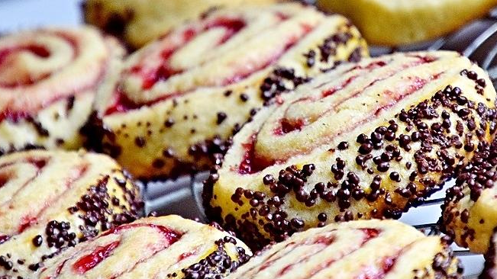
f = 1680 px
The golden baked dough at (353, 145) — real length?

about 59 millimetres

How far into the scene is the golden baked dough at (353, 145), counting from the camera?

about 318 millimetres

